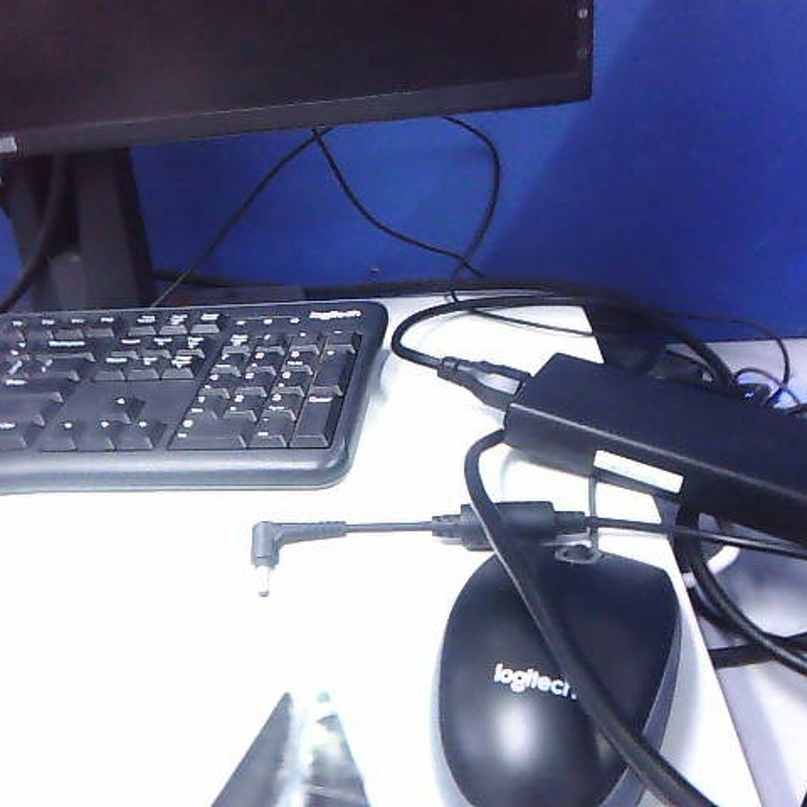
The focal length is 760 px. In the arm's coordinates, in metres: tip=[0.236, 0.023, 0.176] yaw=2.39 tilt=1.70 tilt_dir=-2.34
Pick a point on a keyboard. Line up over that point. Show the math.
Keyboard: at (214, 395)
Spot straight below the gripper: below the image
Gap right in the image ≈ -0.084 m
Gap up in the image ≈ 0.272 m
Image right, in the arm's axes = (cos(yaw), sin(yaw)) = (cos(2.39), sin(2.39)) = (-0.731, 0.683)
Image up, in the arm's axes = (-sin(yaw), cos(yaw)) = (-0.683, -0.731)
Move = gap right × image right + gap up × image up = -0.084 × (-0.731, 0.683) + 0.272 × (-0.683, -0.731) = (-0.124, -0.256) m
Target = tip + move = (0.236, 0.023) + (-0.124, -0.256) = (0.112, -0.233) m
Length of the move = √((-0.124)² + (-0.256)²) = 0.284 m
Lined up to begin with (within 0.02 m)? 0.284 ≥ 0.02, so no
